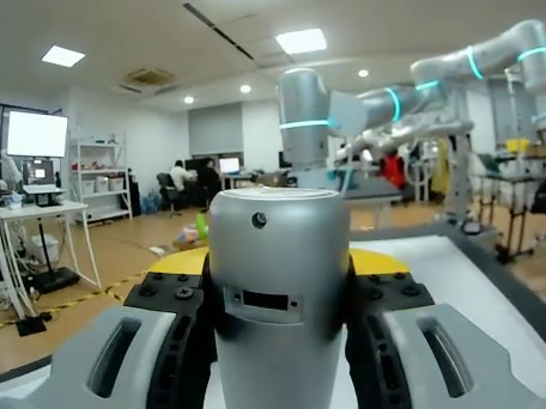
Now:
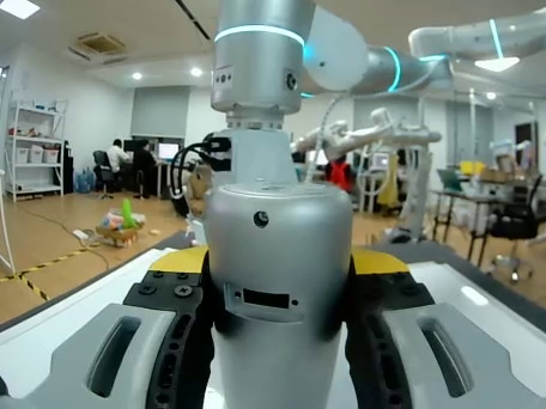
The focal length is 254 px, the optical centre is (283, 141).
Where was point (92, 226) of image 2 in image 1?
[168, 242]
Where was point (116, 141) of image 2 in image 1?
[178, 162]
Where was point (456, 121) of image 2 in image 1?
[497, 100]
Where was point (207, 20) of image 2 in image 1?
[248, 44]
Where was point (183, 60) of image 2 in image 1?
[231, 80]
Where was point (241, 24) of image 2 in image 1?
[293, 121]
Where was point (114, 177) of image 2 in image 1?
[180, 196]
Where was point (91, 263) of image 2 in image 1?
hidden
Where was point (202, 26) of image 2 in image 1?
[245, 49]
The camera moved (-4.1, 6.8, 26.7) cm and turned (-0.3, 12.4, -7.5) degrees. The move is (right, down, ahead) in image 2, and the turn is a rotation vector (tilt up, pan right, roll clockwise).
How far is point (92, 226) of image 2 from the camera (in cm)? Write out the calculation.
In image 1: (168, 242)
Lens distortion: too large to triangulate
Depth: about 222.2 cm
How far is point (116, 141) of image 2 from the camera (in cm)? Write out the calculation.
In image 1: (178, 162)
Lens distortion: too large to triangulate
Depth: about 456.9 cm
